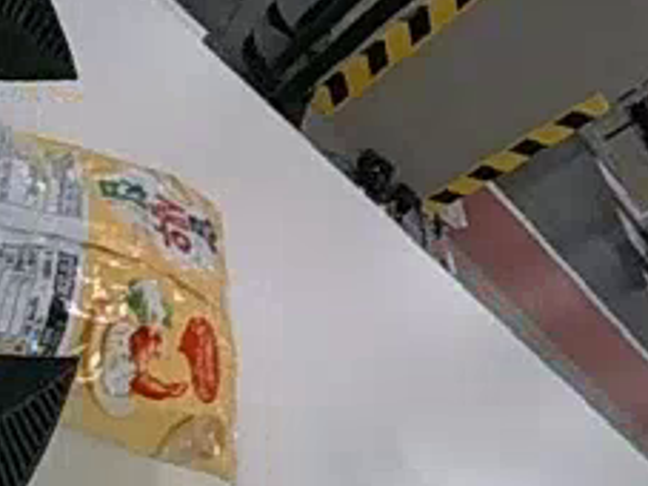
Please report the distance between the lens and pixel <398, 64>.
219 centimetres
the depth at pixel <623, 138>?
798 centimetres
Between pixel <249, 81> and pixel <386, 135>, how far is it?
59 centimetres
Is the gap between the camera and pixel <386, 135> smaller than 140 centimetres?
no
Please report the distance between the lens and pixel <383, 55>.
218 centimetres
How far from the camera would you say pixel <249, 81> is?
210 centimetres
